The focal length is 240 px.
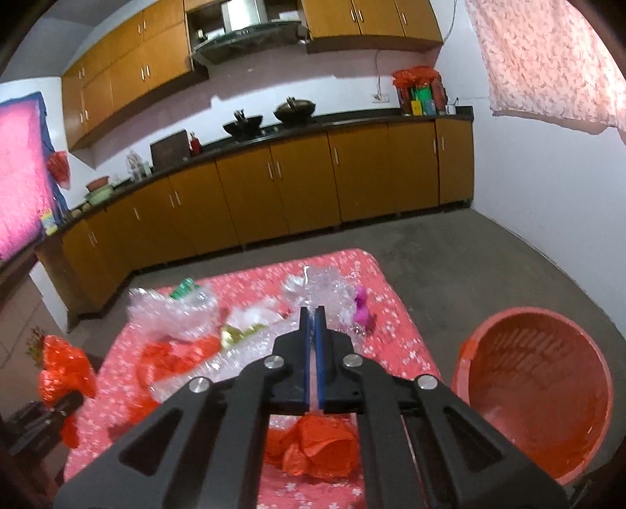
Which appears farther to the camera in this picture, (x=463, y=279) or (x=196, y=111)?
(x=196, y=111)

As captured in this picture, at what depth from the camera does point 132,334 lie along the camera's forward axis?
0.374 metres

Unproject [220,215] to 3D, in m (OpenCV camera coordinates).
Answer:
(-0.648, -0.288, 1.604)

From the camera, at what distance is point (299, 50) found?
1492 millimetres

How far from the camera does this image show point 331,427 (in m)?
0.150

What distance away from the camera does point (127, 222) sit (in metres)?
1.532

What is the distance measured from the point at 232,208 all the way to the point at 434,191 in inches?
58.39

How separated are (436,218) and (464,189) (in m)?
0.384

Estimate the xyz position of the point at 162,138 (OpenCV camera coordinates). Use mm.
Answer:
(-1369, -1078, 1706)

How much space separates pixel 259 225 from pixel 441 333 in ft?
4.386

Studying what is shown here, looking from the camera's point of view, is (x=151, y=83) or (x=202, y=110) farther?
(x=202, y=110)

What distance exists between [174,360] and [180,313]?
96mm

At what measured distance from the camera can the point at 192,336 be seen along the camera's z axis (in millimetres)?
336

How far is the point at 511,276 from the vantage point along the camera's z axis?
3.082ft

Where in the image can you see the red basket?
(540,396)

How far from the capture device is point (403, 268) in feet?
4.005

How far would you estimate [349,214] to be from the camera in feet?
5.510
